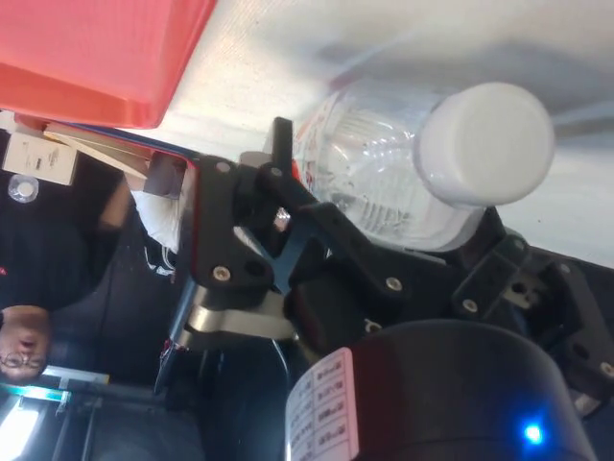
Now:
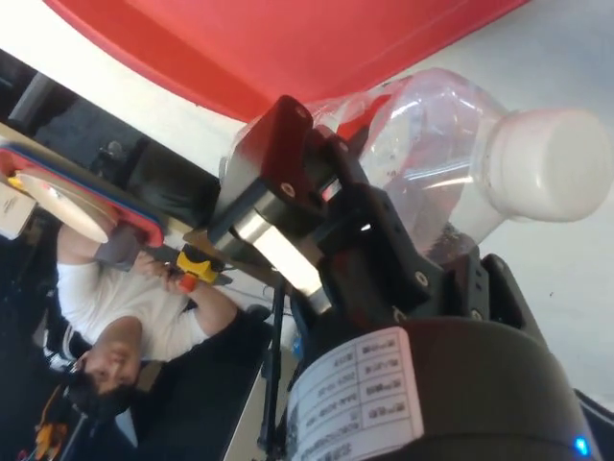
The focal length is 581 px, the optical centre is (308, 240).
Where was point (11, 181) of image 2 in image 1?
[46, 135]
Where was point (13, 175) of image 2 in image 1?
[45, 130]
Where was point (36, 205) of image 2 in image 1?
[77, 151]
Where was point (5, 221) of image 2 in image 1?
[53, 172]
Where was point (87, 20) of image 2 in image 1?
out of view
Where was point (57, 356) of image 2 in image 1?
[160, 268]
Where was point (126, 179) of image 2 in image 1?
hidden
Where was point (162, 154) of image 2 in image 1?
hidden
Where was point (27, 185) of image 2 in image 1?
[60, 138]
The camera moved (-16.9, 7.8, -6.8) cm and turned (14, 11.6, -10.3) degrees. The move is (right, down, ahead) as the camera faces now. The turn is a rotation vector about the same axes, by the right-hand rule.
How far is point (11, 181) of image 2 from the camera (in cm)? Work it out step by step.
Same point in image 1: (46, 135)
Lens distortion: small
With the camera's turn undone = (46, 135) rotated by (-14, -11.6, 10.3) degrees = (-89, 213)
Disparity in x = -89 − 11 = -100 px
Pixels from centre = -89 − 308 = -397 px
Depth = (focal length × move right − pixels from centre × move ahead) / disparity = (581 × (-16.9) − (-397) × (-6.8)) / (-100) = (-9818.9 − 2699.6) / (-100) = -12518.5 / (-100) = 125.2 cm
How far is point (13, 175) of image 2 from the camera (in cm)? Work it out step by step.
Same point in image 1: (45, 130)
Lens distortion: small
With the camera's turn undone = (45, 130) rotated by (-14, -11.6, 10.3) degrees = (-89, 208)
Disparity in x = -89 − 13 = -102 px
Pixels from centre = -89 − 308 = -397 px
Depth = (focal length × move right − pixels from centre × move ahead) / disparity = (581 × (-16.9) − (-397) × (-6.8)) / (-102) = (-9818.9 − 2699.6) / (-102) = -12518.5 / (-102) = 122.7 cm
